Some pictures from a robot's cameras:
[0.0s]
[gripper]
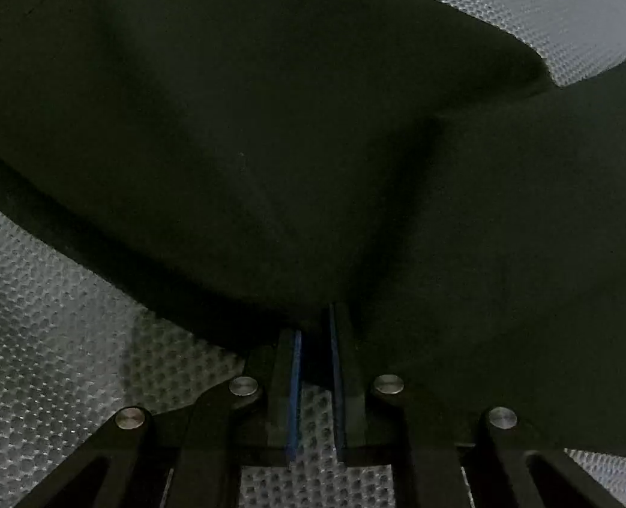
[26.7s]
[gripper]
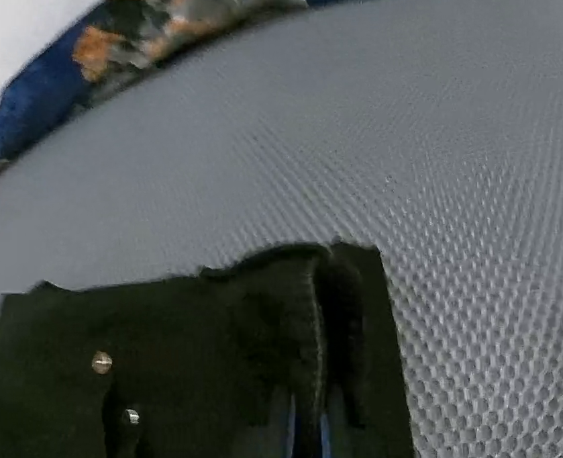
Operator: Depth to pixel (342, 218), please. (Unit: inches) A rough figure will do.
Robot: 8
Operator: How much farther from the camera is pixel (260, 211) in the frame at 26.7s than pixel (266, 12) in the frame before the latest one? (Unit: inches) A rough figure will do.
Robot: 3
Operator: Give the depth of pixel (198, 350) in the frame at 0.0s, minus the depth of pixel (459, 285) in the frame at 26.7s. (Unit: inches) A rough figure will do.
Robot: -1
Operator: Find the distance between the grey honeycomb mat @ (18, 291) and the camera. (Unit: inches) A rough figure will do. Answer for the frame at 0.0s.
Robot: 5
